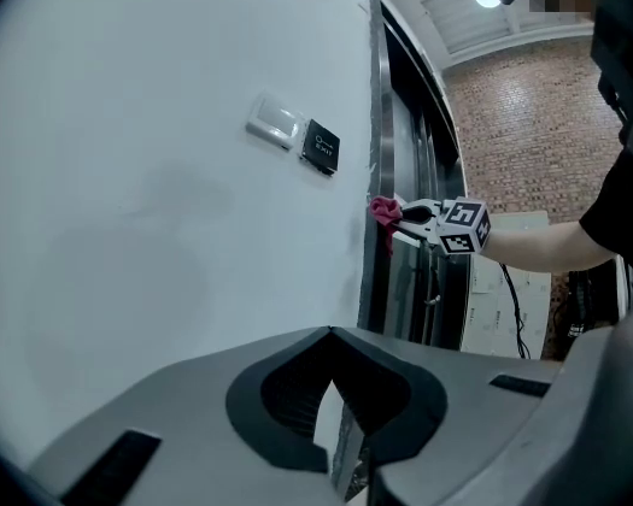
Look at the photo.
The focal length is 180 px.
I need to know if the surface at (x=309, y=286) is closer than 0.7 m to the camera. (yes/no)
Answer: Yes.
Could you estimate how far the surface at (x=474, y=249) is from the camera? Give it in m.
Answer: 0.245 m.
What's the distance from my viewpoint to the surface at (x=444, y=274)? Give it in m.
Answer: 1.563 m.
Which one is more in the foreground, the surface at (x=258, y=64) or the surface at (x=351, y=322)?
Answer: The surface at (x=258, y=64).
